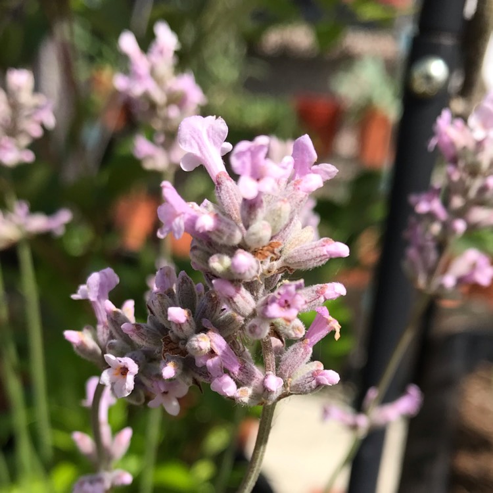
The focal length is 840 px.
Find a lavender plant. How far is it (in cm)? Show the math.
Position in the image: (157, 96)
Edges: (154, 25), (165, 171)
Apparent size = √((165 - 154)² + (171 - 25)²) = 146 px
True size ≈ 3.5 cm
Depth = focal length · true size / apparent size = 840 · 3.5 / 146 = 20.1 cm
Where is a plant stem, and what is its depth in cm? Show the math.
Position in the image: (35, 349)
Edges: (25, 238), (46, 461)
Apparent size = √((46 - 25)² + (461 - 238)²) = 224 px
True size ≈ 5.9 cm
Depth = focal length · true size / apparent size = 840 · 5.9 / 224 = 22.1 cm
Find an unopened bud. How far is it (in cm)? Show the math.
Position in the image: (315, 254)
Edges: (282, 261), (347, 246)
Apparent size = √((347 - 282)² + (261 - 246)²) = 67 px
True size ≈ 1.0 cm
Depth = focal length · true size / apparent size = 840 · 1.0 / 67 = 12.5 cm
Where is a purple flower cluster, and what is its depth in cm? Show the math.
Position in the image: (231, 287)
Edges: (162, 405), (302, 137)
Apparent size = √((302 - 162)² + (405 - 137)²) = 302 px
True size ≈ 4.7 cm
Depth = focal length · true size / apparent size = 840 · 4.7 / 302 = 13.1 cm
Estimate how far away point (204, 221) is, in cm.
12.4
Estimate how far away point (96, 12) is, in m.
0.259
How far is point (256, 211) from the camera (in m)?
0.127
